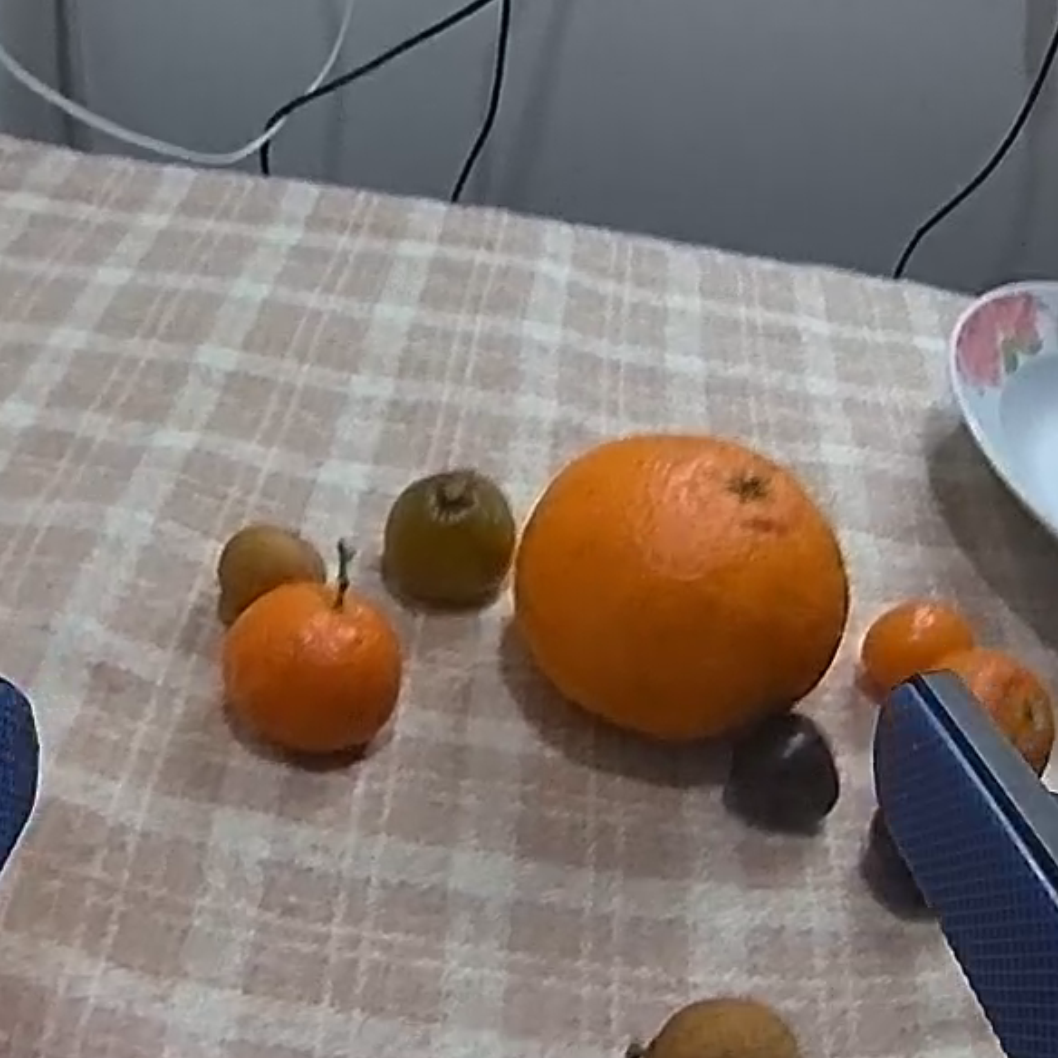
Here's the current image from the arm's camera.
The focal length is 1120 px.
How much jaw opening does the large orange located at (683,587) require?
~7.2cm
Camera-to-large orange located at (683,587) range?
~21.5cm
